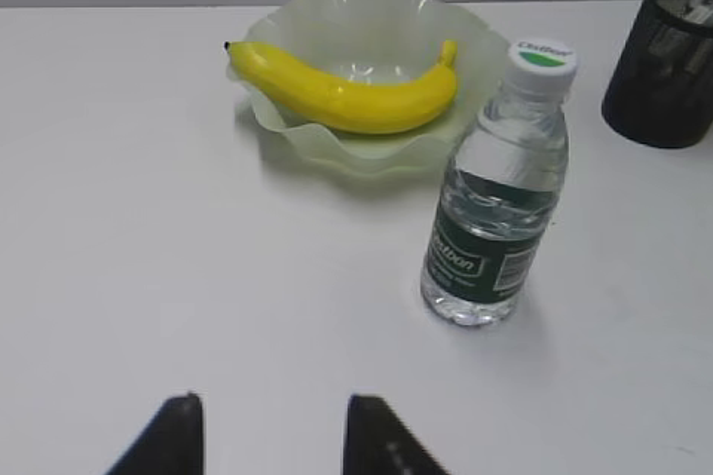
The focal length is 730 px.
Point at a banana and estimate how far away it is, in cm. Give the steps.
Pixel: (376, 109)
Edges: (259, 88), (457, 87)
Apparent span = √((457 − 259)² + (88 − 87)²) = 198 px
Physical span ≈ 15.2 cm
Distance from the camera = focal length × physical span / apparent span = 730 × 15.2 / 198 = 56.0 cm
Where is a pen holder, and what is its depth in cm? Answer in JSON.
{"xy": [669, 85], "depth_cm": 52.3}
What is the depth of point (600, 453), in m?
0.384
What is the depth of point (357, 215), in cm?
50.6
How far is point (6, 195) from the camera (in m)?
0.522
